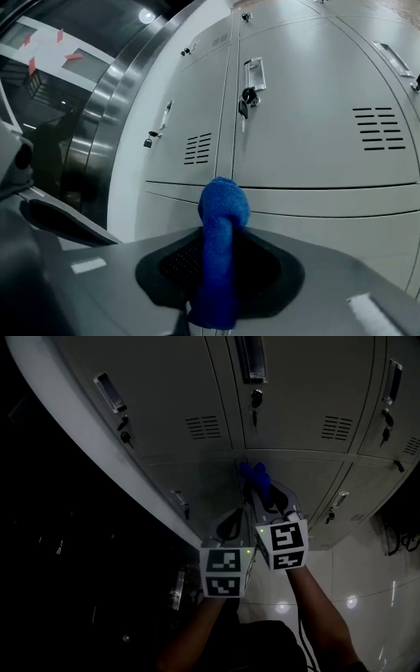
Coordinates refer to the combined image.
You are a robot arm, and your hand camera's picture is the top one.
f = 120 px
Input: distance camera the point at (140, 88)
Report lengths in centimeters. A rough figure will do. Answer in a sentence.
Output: From where the picture was taken, the point at (140, 88) is about 39 cm away.
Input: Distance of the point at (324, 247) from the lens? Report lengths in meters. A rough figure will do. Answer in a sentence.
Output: In camera coordinates, the point at (324, 247) has a depth of 0.08 m.
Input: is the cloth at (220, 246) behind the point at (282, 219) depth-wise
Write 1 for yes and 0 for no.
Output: 0
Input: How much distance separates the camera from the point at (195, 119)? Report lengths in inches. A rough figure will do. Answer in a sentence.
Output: The distance between the lens and the point at (195, 119) is 11 in.
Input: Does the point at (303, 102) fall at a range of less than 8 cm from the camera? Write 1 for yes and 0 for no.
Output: 0
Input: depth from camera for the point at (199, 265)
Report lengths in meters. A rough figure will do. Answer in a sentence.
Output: The range from the camera to the point at (199, 265) is 0.08 m.
